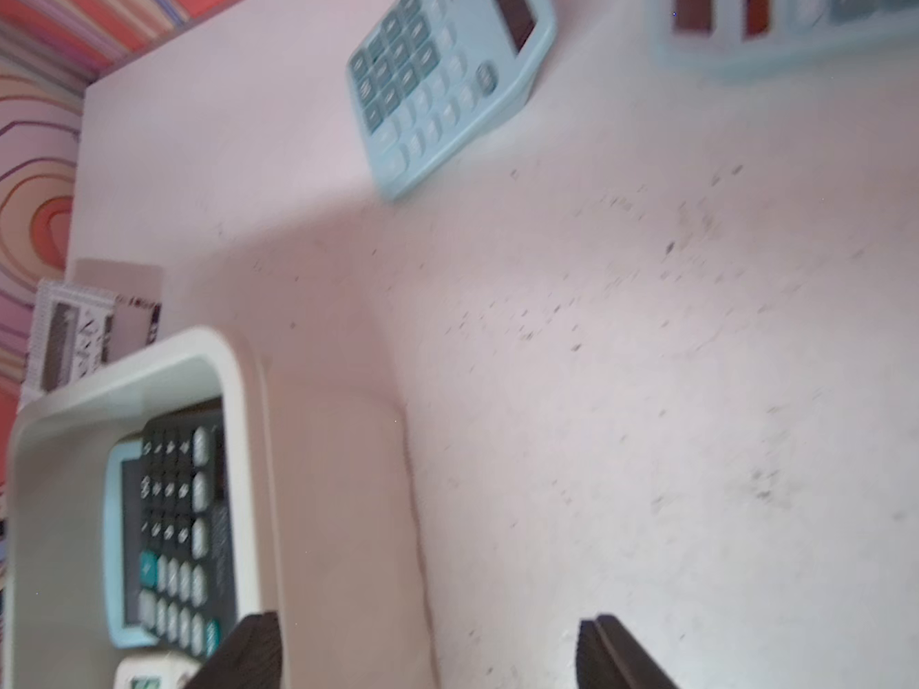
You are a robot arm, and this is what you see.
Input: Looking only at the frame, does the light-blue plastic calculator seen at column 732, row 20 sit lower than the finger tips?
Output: no
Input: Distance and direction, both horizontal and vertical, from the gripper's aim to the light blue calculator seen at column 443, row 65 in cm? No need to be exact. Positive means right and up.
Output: [+0, +12]
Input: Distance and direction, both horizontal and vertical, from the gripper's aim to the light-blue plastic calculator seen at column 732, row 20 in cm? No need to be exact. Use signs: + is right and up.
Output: [+13, +13]
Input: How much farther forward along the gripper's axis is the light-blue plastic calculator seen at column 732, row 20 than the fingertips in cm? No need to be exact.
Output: 19
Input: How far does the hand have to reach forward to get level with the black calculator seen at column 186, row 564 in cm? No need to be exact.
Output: 12
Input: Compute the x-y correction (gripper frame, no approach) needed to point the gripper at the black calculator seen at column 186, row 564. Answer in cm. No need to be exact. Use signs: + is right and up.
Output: [-14, -11]
